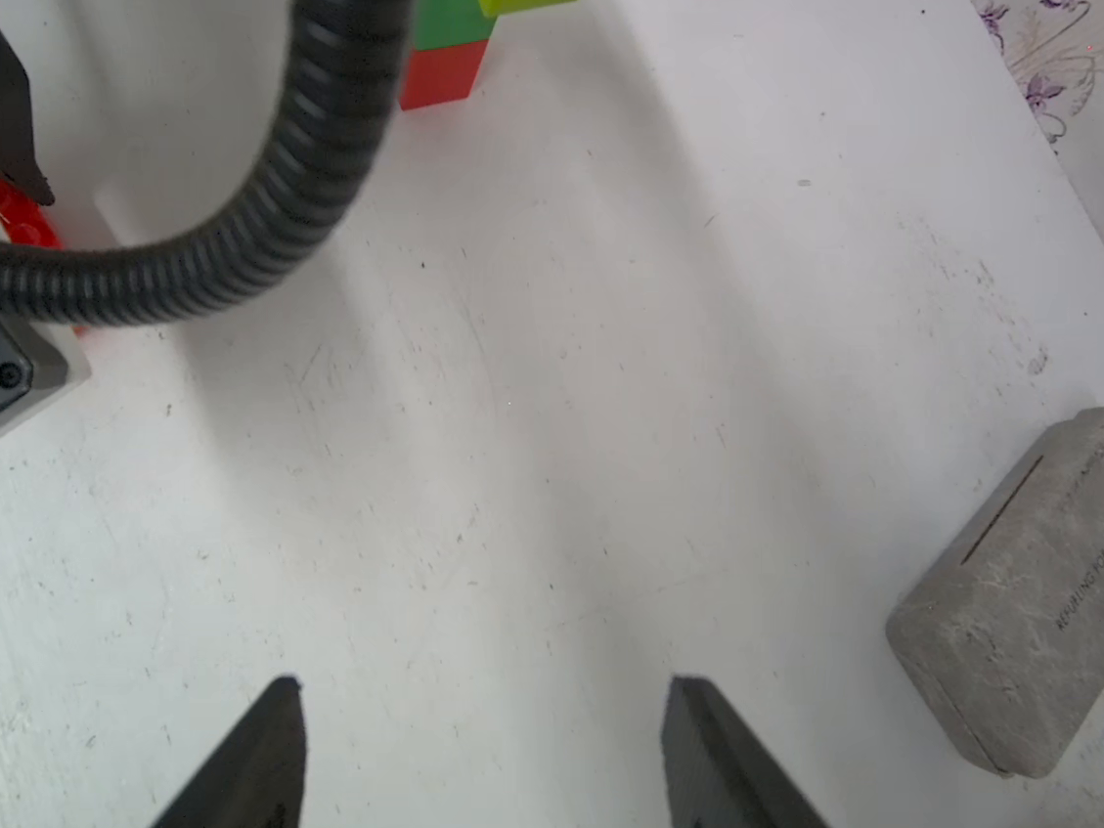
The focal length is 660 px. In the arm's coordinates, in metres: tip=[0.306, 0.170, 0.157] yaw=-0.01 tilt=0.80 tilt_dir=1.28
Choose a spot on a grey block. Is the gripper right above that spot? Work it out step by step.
Grey block: pixel (1015, 626)
Where the gripper would land: (364, 624)
Error right in the image ≈ 0.257 m
Error up in the image ≈ -0.002 m
Image right, in the arm's axes = (cos(yaw), sin(yaw)) = (cos(-0.01), sin(-0.01)) = (1.000, -0.010)
Image up, in the arm's axes = (-sin(yaw), cos(yaw)) = (0.010, 1.000)
Move = error right · image right + error up · image up = 0.257 · (1.000, -0.010) + (-0.002) · (0.010, 1.000) = (0.257, -0.005) m
Goal = tip + move = (0.306, 0.170) + (0.257, -0.005) = (0.563, 0.165) m
Distance to move = √(0.257² + (-0.005)²) = 0.257 m
Lined up (within 0.02 m)? 0.257 ≥ 0.02, so no
